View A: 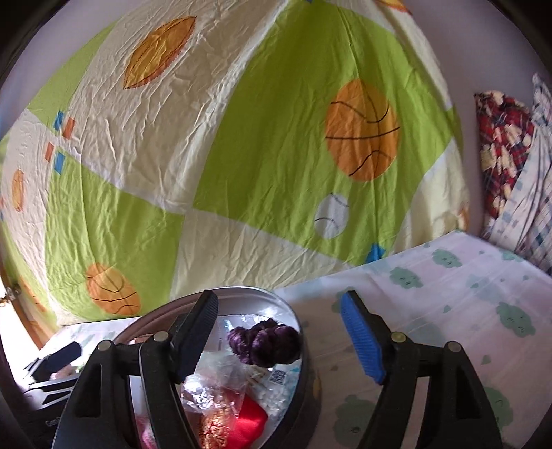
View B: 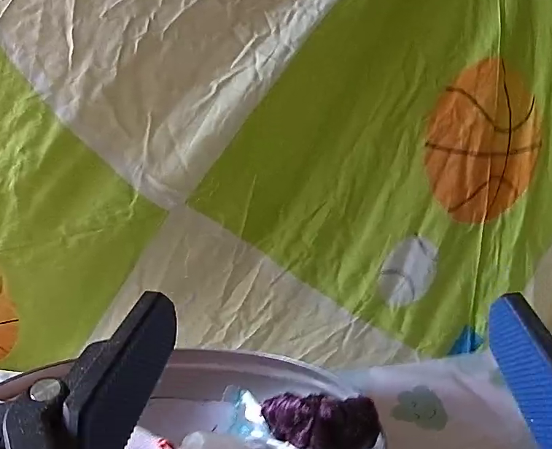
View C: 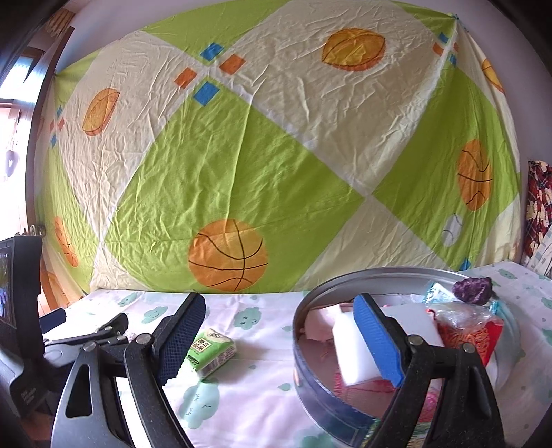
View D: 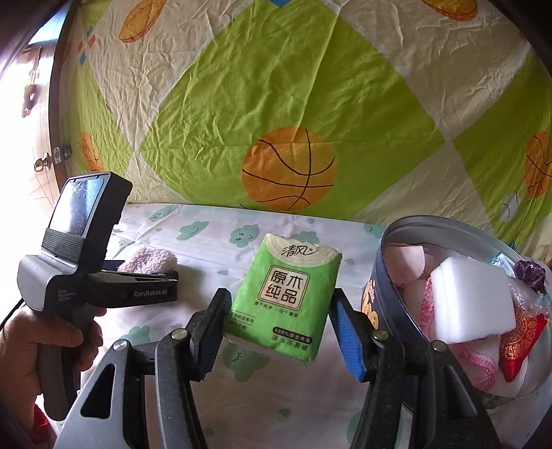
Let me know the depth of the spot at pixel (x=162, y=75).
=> 24.5 cm
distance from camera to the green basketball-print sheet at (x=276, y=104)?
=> 25.1 cm
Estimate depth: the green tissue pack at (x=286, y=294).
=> 10.2 cm
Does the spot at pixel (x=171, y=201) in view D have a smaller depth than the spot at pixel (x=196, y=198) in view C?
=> no
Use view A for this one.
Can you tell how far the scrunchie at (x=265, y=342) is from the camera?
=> 13.5 cm
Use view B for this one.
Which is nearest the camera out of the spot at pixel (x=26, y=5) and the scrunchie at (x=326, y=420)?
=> the scrunchie at (x=326, y=420)
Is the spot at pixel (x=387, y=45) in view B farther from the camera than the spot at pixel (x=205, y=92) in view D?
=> yes
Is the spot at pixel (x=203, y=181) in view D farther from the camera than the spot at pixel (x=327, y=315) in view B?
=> no
